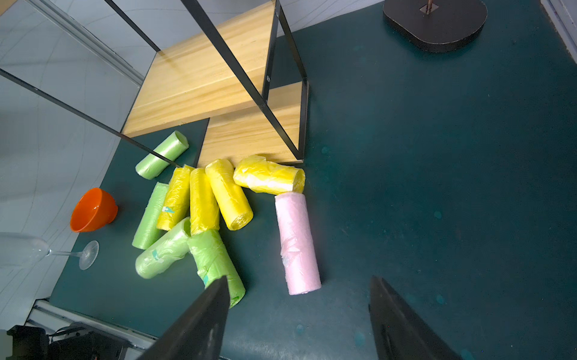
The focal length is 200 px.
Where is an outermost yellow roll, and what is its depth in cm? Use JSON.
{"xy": [261, 175], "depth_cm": 37.4}
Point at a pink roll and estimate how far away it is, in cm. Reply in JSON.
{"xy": [297, 249], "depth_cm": 30.1}
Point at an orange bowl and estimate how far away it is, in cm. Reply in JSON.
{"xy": [83, 220], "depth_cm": 54.6}
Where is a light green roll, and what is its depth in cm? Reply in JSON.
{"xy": [215, 265], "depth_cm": 34.1}
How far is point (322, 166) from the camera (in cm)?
38.6
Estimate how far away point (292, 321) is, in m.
0.31
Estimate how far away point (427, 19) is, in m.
0.40
